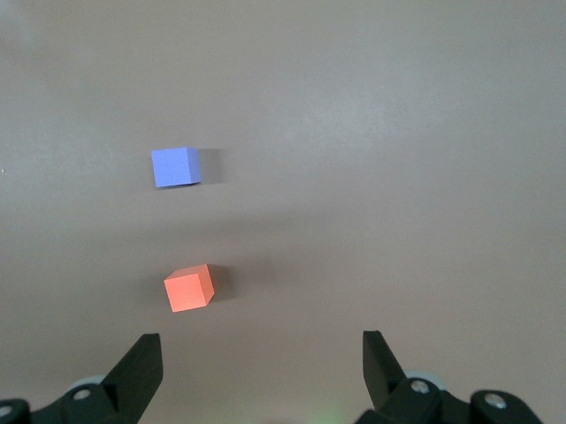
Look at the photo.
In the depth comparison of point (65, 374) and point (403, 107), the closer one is point (403, 107).
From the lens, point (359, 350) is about 65.7 cm away.
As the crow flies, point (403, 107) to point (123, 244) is 56.6 cm.
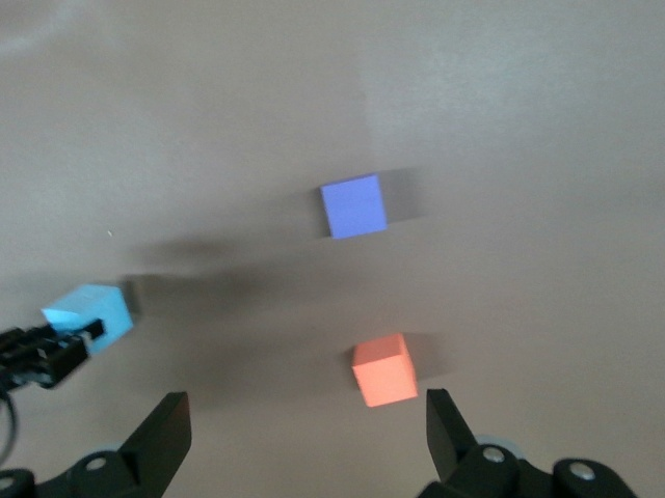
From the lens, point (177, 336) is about 57.3 cm away.
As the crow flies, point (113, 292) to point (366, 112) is 39.7 cm.
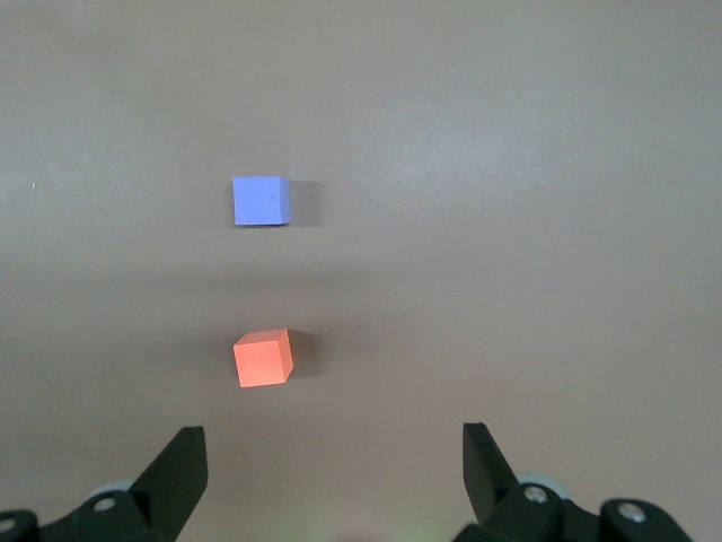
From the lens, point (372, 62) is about 57.7 cm away.
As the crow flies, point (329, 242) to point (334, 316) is 10.8 cm.
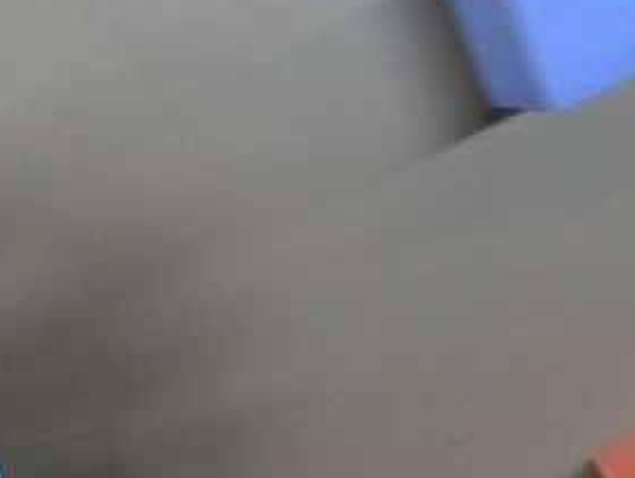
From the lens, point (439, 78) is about 35.7 cm away.
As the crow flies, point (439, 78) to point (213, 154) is 9.1 cm.
